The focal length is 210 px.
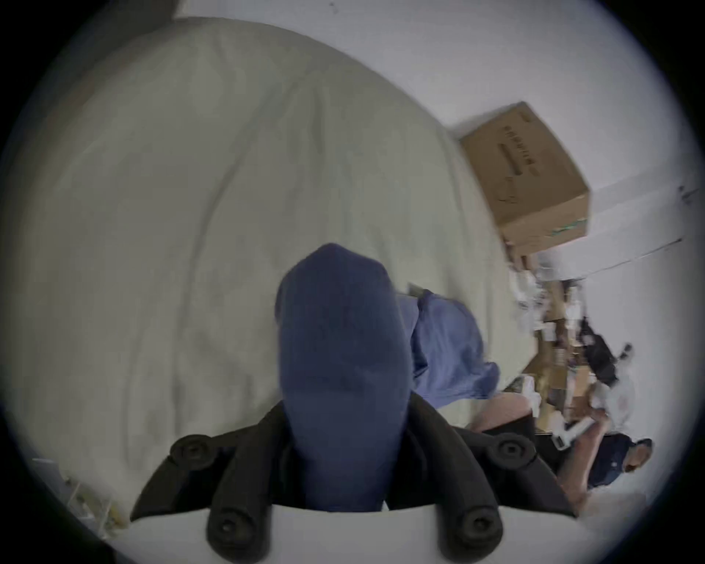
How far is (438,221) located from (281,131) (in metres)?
0.337

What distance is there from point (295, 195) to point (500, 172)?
1.006 meters

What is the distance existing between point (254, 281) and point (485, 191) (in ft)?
3.425

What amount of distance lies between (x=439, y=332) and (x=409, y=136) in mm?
506

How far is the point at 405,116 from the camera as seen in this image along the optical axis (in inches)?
20.30

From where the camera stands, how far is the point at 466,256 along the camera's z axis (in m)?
0.445

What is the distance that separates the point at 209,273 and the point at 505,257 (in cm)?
97.4

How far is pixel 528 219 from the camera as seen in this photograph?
0.651m

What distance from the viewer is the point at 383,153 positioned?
1.150 feet

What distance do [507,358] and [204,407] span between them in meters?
0.726

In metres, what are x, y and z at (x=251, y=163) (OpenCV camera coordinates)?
(-0.115, -0.135, 0.194)

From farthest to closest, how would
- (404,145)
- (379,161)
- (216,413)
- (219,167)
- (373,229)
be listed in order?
(404,145)
(379,161)
(373,229)
(219,167)
(216,413)

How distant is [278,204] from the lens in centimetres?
20.4

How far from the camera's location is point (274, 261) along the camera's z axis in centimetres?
19.0

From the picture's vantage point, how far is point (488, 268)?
1.734 feet

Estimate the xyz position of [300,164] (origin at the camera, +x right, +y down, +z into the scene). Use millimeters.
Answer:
(-66, -150, 232)

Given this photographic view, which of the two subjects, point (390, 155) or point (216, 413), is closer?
point (216, 413)

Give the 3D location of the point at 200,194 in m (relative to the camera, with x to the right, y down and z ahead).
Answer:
(-0.148, -0.086, 0.156)

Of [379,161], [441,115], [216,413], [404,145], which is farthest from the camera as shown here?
[441,115]

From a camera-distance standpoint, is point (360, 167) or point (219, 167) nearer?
point (219, 167)

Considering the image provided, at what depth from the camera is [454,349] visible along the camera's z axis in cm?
29.5

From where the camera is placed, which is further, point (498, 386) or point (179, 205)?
point (498, 386)

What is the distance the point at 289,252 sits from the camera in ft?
0.657
